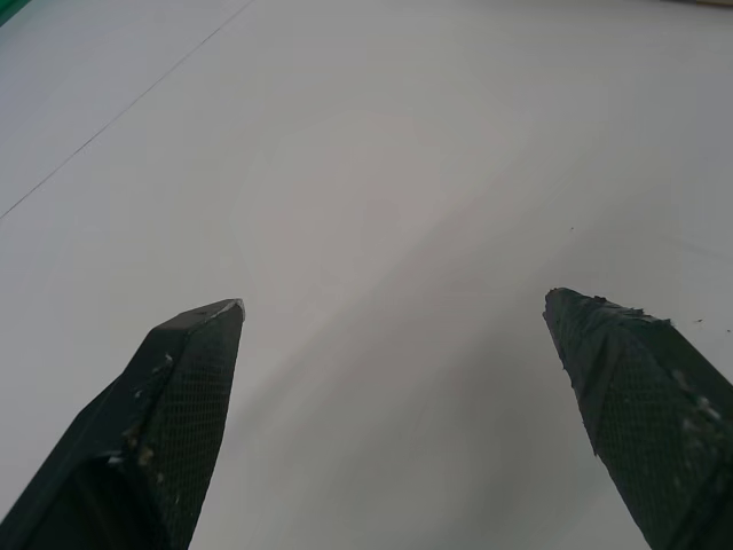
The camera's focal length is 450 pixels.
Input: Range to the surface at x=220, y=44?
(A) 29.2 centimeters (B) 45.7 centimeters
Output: A
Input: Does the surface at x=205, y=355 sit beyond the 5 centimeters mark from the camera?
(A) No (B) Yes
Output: B
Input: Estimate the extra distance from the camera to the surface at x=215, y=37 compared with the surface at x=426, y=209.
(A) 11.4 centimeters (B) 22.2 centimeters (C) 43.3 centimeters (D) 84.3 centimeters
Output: A
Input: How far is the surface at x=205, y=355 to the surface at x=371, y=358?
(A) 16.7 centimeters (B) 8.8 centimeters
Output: B
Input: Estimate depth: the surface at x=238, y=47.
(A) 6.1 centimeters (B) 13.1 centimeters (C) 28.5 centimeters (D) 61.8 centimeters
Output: C
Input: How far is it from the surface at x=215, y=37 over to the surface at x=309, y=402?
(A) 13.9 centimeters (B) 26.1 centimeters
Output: B
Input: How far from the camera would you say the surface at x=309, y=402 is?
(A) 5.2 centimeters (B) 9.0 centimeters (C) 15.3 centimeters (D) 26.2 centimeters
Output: C
